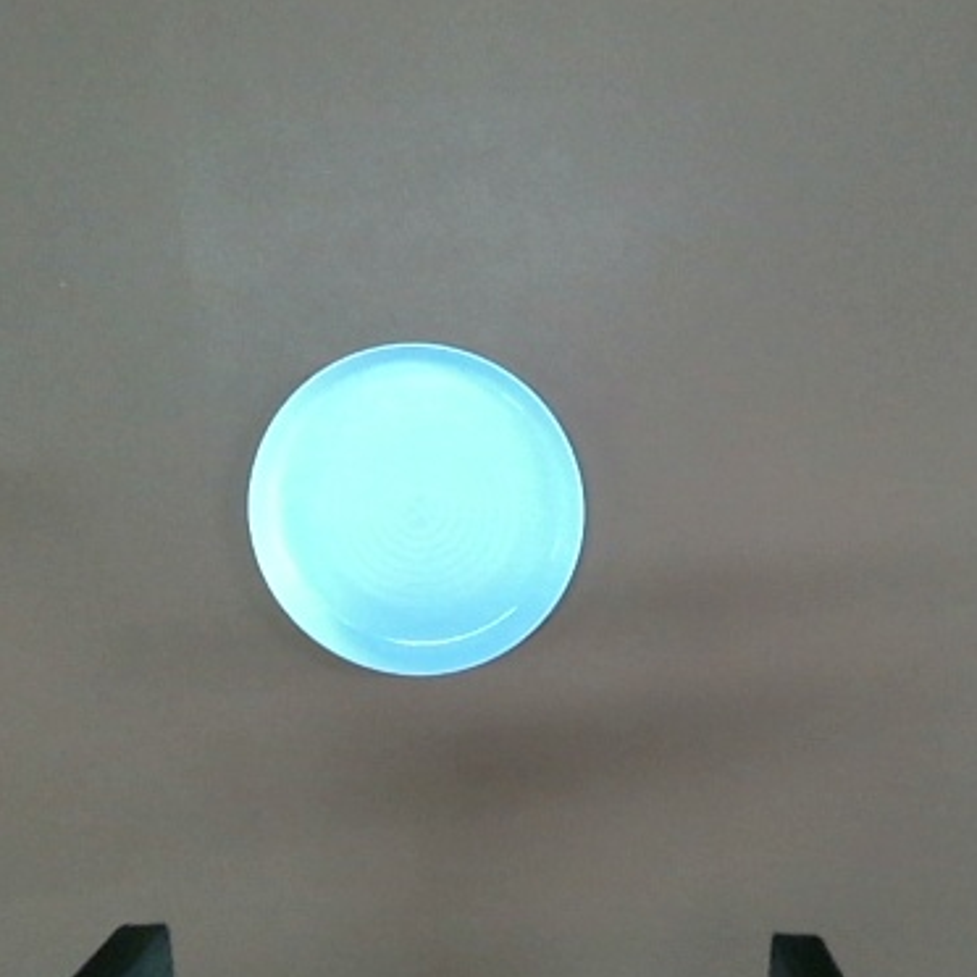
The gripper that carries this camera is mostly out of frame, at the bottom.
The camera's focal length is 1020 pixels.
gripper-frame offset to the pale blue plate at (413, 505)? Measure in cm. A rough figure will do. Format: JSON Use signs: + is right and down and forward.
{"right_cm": -6, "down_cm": -6, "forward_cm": 42}
